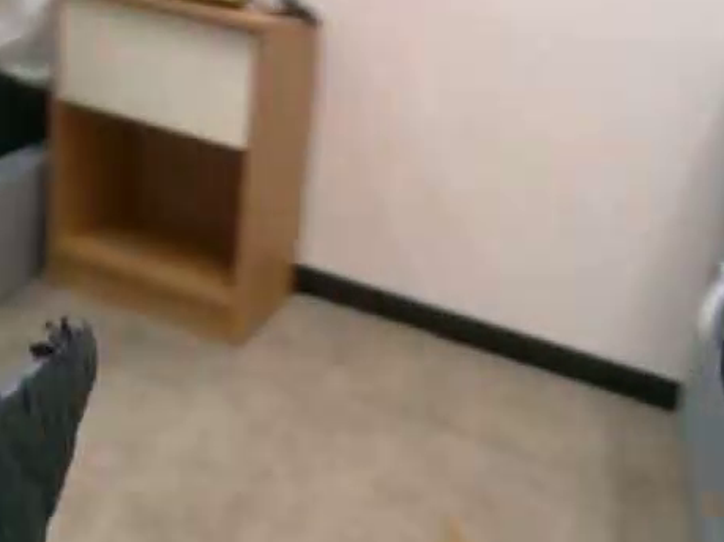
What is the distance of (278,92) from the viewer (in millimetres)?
1415

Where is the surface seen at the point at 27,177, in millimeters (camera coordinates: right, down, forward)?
(-607, -126, 1394)

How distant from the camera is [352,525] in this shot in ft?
3.310

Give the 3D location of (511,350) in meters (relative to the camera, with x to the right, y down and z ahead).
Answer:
(0.309, 0.126, 1.587)

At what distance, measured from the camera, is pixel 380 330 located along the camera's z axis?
159.5cm

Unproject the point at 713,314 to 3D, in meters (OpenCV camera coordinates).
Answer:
(0.528, 0.051, 1.156)

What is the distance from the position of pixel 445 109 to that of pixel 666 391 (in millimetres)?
608

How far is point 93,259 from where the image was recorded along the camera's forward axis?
144.3cm

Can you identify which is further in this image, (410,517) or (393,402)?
(393,402)

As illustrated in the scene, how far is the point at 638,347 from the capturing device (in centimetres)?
152.5

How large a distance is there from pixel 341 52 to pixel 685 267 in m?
0.749

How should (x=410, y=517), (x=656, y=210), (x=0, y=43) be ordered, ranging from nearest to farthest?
(x=410, y=517) < (x=0, y=43) < (x=656, y=210)

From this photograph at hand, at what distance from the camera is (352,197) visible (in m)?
1.638

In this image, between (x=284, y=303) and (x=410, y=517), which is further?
(x=284, y=303)

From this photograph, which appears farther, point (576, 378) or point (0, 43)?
point (576, 378)

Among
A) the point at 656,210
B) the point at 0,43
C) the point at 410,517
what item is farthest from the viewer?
the point at 656,210

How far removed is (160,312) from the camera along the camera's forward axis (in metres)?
1.428

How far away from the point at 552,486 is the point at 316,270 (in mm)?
682

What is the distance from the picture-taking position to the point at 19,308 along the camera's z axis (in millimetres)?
1357

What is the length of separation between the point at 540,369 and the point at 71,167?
97.1cm

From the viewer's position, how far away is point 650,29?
1.442m

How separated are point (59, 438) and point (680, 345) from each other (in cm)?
155.1

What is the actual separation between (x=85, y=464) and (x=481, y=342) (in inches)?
33.78
